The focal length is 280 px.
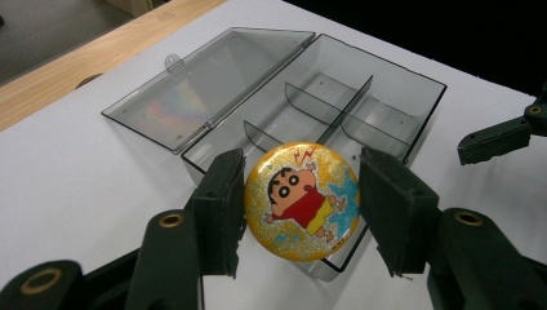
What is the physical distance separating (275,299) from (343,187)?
119 mm

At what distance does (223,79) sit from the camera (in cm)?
28.9

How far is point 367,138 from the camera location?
0.776 feet

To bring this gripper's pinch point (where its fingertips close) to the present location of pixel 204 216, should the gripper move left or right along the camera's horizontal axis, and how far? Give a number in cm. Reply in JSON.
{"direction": "left", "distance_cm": 2.7}

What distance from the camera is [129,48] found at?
0.352 meters

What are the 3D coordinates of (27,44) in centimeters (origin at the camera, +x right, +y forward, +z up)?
(-113.1, 127.9, 50.8)

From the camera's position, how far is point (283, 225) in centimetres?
8.9

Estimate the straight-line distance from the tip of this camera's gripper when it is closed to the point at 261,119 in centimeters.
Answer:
14.4

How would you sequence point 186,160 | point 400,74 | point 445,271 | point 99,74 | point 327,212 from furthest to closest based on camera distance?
point 99,74, point 400,74, point 186,160, point 327,212, point 445,271

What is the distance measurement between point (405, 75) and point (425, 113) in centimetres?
3.7

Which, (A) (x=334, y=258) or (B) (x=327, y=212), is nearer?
(B) (x=327, y=212)

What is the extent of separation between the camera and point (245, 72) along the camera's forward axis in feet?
0.963

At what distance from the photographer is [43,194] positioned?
214mm

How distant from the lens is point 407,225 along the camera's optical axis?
0.224 ft

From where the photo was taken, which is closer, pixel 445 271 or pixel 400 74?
pixel 445 271

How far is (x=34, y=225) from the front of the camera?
0.199 meters

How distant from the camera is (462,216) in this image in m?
0.066

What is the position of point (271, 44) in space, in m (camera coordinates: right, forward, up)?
(-0.002, 0.306, 0.121)

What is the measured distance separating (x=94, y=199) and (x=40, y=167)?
2.42 inches

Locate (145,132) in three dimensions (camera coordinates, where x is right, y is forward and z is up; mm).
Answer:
(-113, 246, 20)

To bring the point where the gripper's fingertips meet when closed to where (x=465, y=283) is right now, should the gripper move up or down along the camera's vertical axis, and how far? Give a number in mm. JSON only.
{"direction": "down", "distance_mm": 17}

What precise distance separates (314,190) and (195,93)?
220 mm

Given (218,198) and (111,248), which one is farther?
(111,248)

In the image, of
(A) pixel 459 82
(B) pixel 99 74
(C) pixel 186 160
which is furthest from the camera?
(B) pixel 99 74

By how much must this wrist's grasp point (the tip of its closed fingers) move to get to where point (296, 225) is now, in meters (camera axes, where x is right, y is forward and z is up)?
(-0.003, -0.025, -0.015)

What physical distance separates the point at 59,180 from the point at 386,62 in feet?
0.949

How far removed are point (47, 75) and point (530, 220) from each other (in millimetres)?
487
